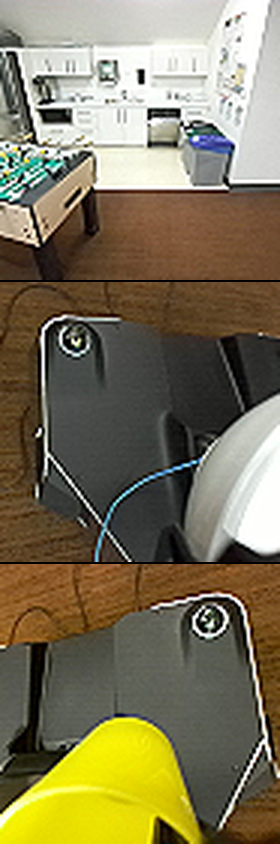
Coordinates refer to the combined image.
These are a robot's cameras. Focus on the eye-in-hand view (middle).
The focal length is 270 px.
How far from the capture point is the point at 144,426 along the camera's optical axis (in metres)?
0.466

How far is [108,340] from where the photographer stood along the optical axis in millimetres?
500

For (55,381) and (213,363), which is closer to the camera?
(55,381)

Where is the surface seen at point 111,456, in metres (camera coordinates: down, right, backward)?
(0.055, -0.045, -0.433)

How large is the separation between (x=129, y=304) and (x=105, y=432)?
417 millimetres

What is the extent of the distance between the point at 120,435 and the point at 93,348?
164 mm

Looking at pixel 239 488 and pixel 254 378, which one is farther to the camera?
pixel 254 378

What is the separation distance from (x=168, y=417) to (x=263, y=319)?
2.023 feet

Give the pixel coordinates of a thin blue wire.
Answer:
(141, 480)

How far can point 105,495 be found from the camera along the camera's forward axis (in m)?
0.410

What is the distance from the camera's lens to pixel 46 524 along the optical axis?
0.675 m

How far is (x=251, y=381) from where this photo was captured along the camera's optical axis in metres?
0.588

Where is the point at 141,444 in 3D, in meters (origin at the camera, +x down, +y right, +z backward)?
(0.038, 0.003, -0.454)

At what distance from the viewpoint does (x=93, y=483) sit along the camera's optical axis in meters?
0.412

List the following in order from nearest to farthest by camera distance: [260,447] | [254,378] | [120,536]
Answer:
1. [260,447]
2. [120,536]
3. [254,378]

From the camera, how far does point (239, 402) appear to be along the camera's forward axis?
59.2 cm

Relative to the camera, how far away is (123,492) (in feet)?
1.375
